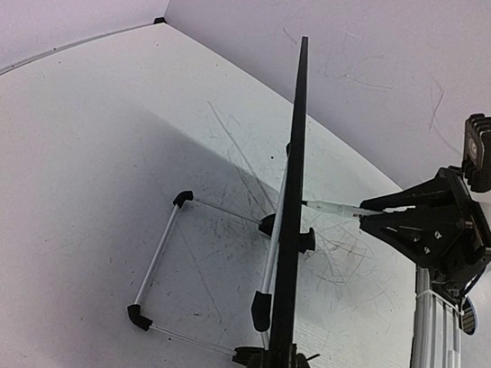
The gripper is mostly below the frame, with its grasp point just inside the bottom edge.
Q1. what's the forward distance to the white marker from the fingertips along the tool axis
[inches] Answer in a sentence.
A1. The forward distance from the fingertips along the gripper's axis to the white marker is 6.1 in.

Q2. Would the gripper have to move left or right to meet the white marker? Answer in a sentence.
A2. For alignment with the white marker, the direction of travel is right.

